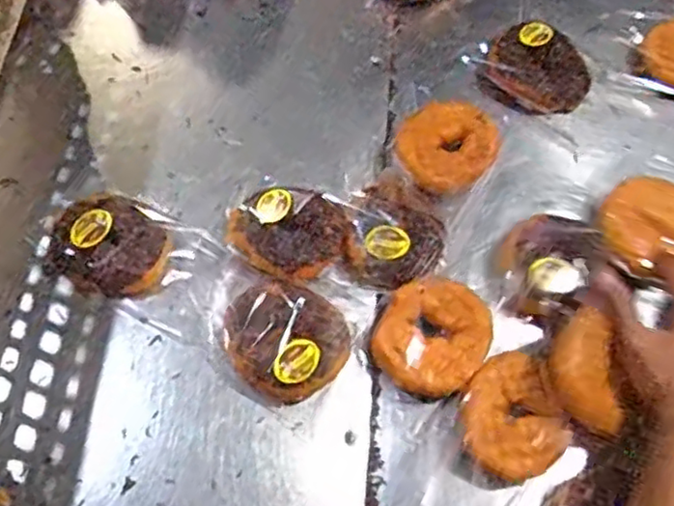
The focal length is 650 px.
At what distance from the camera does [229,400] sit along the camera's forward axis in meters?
0.55

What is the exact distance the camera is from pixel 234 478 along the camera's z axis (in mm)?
529

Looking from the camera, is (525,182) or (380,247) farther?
(525,182)

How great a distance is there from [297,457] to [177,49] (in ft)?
1.46

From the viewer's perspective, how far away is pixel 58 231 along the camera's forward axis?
588 millimetres

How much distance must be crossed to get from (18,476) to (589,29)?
0.70m

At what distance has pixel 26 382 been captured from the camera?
55.5cm

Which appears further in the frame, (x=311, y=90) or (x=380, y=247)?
(x=311, y=90)

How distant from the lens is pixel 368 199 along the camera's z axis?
2.004 feet

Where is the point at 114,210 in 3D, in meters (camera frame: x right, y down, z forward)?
(-0.200, -0.039, 0.587)

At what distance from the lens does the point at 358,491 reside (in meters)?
0.54

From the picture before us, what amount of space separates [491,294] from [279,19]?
38.4cm

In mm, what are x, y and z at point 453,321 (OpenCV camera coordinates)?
(100, 59, 564)

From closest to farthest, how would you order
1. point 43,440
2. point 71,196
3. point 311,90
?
point 43,440 < point 71,196 < point 311,90

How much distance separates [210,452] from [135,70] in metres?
0.40

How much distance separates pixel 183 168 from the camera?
0.65 meters

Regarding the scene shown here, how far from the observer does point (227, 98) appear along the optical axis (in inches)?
26.77

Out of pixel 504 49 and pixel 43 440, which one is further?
pixel 504 49

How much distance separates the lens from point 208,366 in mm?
561

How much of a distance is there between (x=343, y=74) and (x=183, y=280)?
0.29m

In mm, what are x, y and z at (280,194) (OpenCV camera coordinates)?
(-51, -53, 595)

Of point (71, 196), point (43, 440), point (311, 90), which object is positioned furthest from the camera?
point (311, 90)

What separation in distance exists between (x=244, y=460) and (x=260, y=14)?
47.4 centimetres
